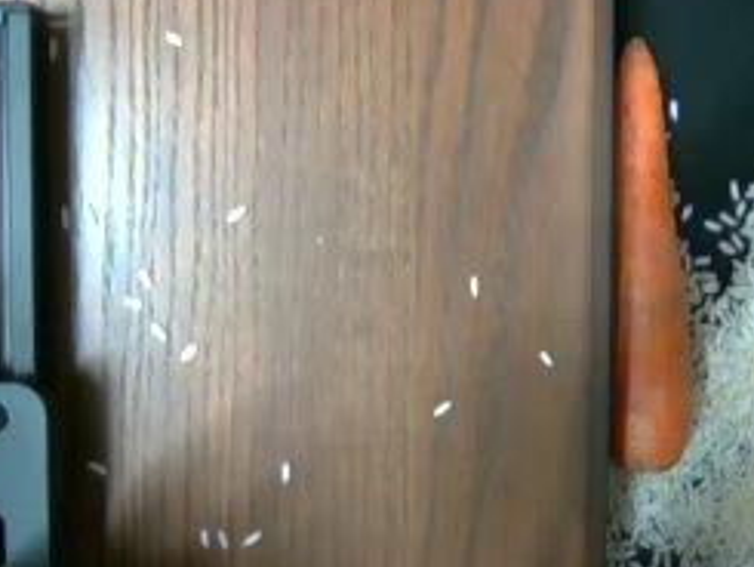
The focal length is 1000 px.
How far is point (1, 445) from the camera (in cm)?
26.9
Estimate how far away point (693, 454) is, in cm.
34.0
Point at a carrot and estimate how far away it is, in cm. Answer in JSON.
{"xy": [653, 331], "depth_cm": 30.9}
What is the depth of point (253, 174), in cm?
30.7
